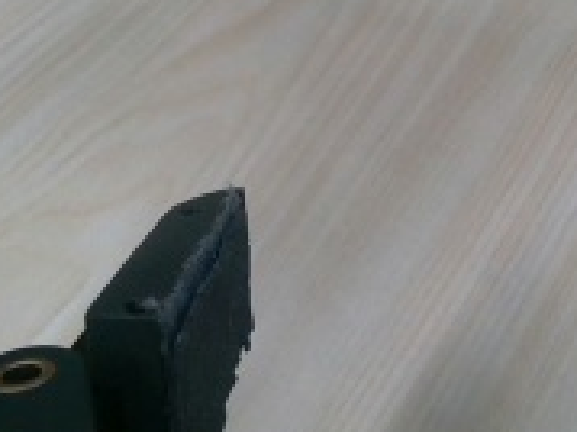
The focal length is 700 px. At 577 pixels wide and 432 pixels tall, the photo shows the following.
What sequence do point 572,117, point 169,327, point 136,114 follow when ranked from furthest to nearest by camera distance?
point 136,114, point 572,117, point 169,327

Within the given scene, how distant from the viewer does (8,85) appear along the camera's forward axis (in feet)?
0.698

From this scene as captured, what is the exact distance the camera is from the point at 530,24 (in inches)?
7.82

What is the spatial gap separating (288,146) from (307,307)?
47 mm

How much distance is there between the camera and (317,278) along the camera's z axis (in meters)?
0.168

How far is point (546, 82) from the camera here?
0.187 metres

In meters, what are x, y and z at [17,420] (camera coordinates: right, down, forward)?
(-0.023, 0.018, 0.065)

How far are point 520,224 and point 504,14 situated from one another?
0.236 feet

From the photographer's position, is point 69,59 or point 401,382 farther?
point 69,59

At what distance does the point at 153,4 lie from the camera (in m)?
0.223

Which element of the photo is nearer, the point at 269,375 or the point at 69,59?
the point at 269,375

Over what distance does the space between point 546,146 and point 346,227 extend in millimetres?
57

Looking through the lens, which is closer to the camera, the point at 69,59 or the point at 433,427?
the point at 433,427

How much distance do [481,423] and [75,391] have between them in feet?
0.335

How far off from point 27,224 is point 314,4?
10.3 cm

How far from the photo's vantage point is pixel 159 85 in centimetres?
20.5

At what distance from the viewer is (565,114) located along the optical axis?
0.594 feet

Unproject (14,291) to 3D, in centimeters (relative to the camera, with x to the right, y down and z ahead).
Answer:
(-6.5, 1.8, 17.8)

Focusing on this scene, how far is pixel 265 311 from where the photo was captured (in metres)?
0.166

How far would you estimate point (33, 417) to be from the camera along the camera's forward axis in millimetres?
65

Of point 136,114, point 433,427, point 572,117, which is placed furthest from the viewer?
point 136,114

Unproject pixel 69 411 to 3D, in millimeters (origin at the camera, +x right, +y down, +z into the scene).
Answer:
(-19, 17, 65)

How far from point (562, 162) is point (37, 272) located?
5.29 inches
